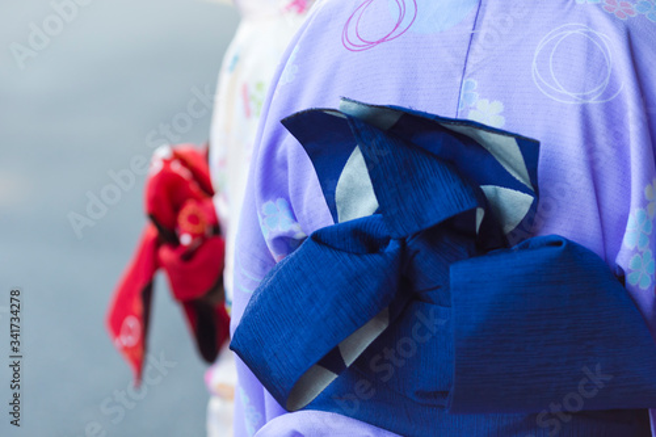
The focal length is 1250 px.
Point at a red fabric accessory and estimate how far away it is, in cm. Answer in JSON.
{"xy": [176, 255], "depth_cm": 157.1}
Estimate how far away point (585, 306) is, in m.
0.879
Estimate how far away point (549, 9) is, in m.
0.924
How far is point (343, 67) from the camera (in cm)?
97.4
